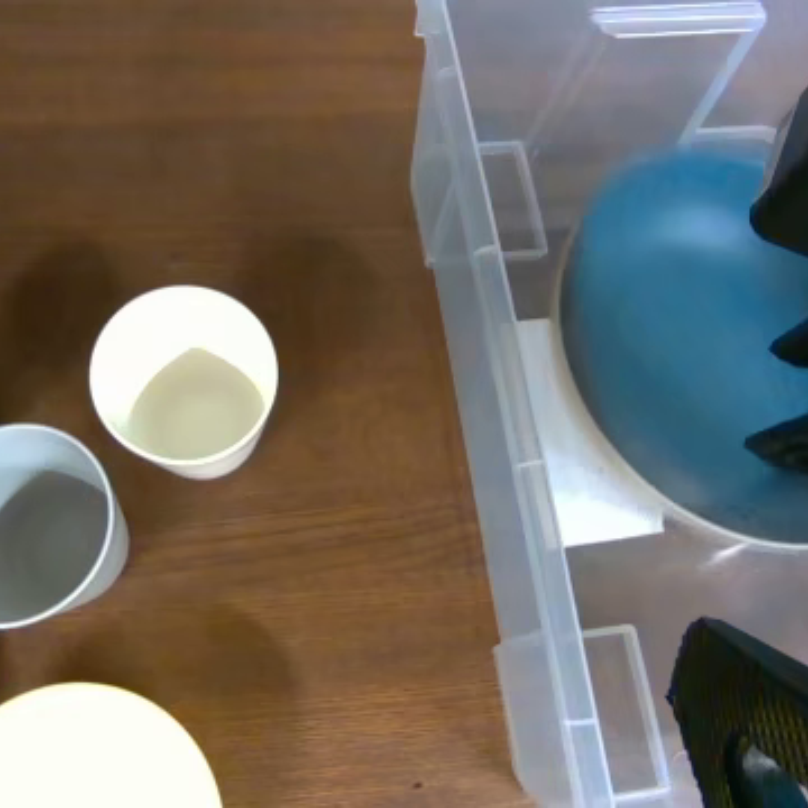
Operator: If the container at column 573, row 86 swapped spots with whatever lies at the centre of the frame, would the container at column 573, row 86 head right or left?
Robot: left
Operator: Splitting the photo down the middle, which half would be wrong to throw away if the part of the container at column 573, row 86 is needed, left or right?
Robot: right
